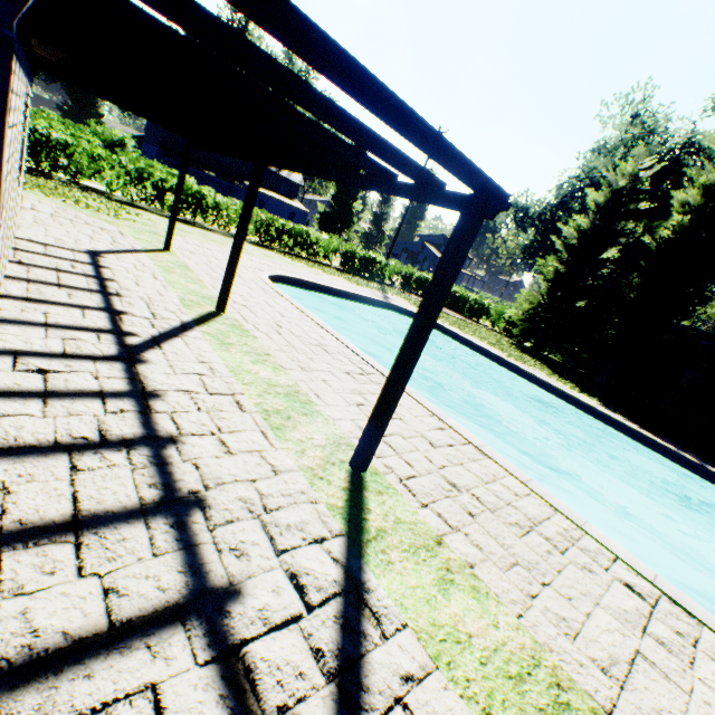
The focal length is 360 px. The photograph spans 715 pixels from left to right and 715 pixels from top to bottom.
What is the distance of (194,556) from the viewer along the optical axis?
2.42m

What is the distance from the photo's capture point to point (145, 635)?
6.31ft

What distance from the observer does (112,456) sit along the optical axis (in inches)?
115

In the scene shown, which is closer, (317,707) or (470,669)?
(317,707)

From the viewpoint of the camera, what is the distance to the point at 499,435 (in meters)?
14.5

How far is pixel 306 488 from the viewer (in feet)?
11.3

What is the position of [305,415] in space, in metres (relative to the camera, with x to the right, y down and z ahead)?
(-0.69, 0.76, 4.74)

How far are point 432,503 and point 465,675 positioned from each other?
1693 mm

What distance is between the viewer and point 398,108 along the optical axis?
2305 mm

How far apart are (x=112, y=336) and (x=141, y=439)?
2.20 meters

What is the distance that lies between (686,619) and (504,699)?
2.99m

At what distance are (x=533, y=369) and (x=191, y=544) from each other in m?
16.6

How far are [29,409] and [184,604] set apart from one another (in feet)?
7.37

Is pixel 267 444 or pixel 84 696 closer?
pixel 84 696

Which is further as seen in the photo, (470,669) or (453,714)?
(470,669)

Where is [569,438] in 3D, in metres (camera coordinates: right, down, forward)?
(8.15, 3.12, 13.77)

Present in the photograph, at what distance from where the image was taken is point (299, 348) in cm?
706

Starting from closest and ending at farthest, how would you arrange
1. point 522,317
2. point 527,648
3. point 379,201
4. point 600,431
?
point 527,648, point 600,431, point 522,317, point 379,201

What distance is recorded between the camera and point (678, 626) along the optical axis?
365 cm

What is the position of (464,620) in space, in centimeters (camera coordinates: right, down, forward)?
(82, 203, 276)

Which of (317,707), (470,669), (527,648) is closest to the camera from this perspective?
(317,707)

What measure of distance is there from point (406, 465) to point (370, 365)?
3416 millimetres

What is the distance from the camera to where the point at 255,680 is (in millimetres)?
1920
